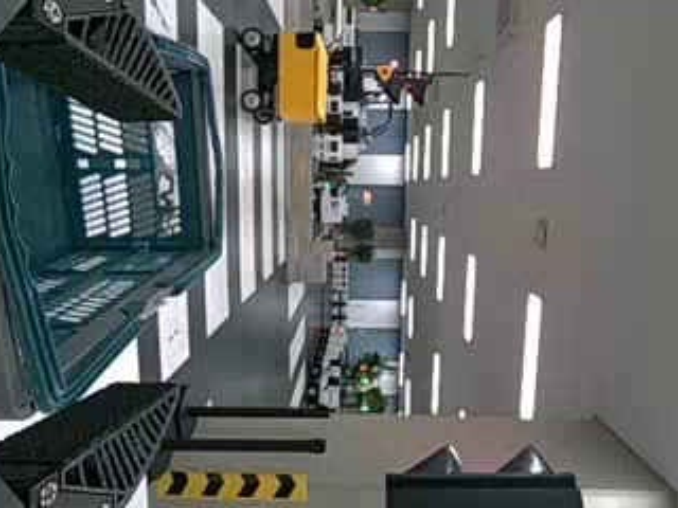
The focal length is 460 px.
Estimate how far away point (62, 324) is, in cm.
30.2
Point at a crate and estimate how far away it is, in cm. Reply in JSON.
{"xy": [98, 227], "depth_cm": 47.3}
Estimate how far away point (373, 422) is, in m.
3.033
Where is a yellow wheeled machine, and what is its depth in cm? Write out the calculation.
Position in the image: (287, 98)
Edges: (283, 34), (283, 121)
Span in pixels = 121 − 34 = 87 px
Physical span ≈ 72.0 cm
Distance from the camera = focal length × physical span / span in pixels = 460 × 72.0 / 87 = 380.7 cm
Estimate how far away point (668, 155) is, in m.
2.450
